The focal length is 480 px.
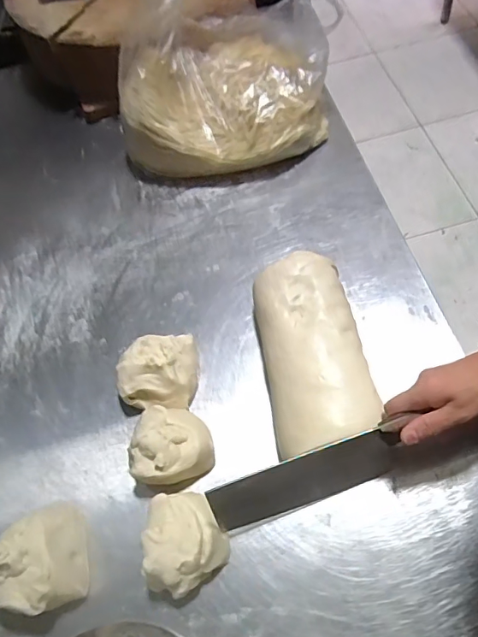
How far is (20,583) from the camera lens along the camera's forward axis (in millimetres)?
454

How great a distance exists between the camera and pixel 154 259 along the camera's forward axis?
0.69 meters

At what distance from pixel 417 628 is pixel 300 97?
68.5 cm

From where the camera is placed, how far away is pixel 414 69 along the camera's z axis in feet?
6.51

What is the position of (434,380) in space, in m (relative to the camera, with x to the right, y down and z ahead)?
(0.191, 0.060, 0.444)

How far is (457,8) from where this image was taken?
81.60 inches

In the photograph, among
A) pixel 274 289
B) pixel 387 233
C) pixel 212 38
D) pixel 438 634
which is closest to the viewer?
pixel 438 634

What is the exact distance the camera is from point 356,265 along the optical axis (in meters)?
0.65

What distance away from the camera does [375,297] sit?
630 millimetres

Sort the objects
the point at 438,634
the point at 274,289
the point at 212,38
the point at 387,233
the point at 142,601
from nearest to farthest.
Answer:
the point at 438,634 → the point at 142,601 → the point at 274,289 → the point at 387,233 → the point at 212,38

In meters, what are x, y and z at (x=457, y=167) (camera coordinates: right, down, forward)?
(0.791, -0.536, 1.677)

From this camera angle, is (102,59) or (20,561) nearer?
(20,561)

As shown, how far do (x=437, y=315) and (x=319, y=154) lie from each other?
317 millimetres

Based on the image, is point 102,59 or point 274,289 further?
point 102,59

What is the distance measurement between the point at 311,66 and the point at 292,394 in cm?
47.7

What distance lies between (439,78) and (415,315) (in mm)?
1744

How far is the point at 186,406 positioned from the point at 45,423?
0.549 feet

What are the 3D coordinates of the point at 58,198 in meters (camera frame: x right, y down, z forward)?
(-0.262, -0.175, 0.775)

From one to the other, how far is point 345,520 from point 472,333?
1113 mm

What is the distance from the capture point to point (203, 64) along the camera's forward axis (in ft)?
2.43

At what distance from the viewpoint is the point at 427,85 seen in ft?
6.32

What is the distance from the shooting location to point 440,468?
1.605 ft

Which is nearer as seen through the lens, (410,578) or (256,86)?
(410,578)
